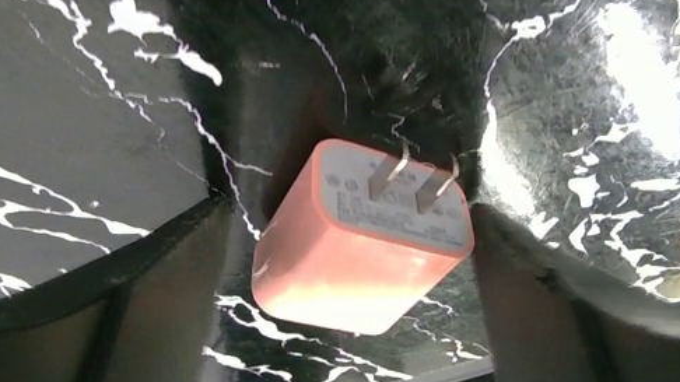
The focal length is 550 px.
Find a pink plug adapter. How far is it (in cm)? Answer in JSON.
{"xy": [371, 225], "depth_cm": 12.2}
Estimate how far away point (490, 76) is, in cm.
12.0
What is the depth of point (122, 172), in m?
0.138
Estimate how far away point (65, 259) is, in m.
0.166
